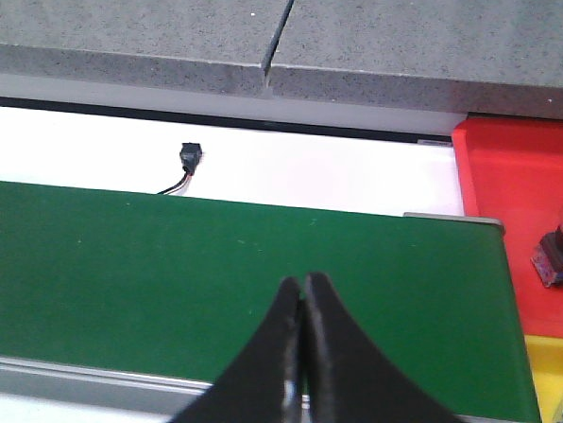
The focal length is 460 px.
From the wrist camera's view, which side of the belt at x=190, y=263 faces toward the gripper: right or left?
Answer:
right
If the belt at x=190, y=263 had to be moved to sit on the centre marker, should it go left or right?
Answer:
right
